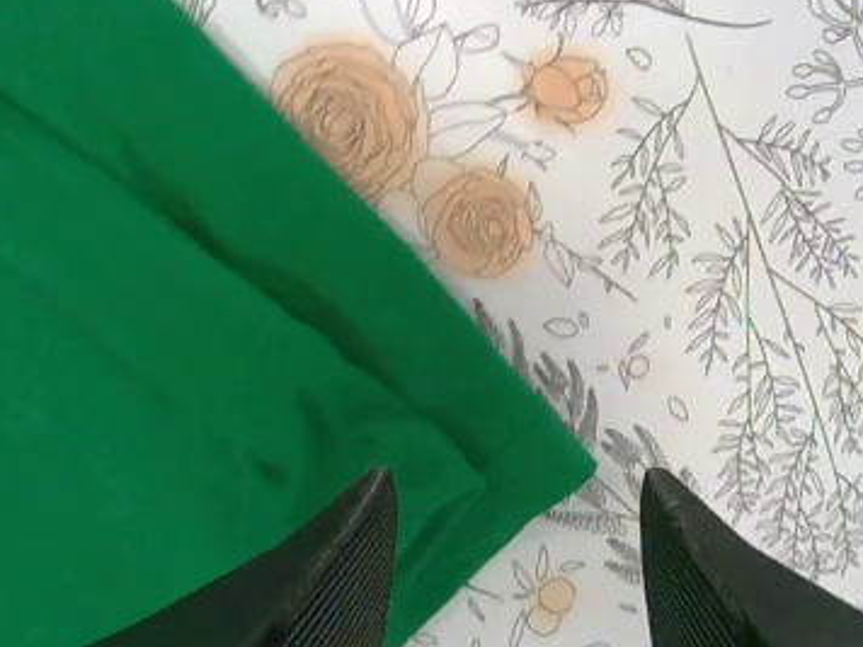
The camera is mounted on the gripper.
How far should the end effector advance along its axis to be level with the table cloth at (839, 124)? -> 128 mm
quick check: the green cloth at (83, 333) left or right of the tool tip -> left
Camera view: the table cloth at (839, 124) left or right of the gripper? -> right
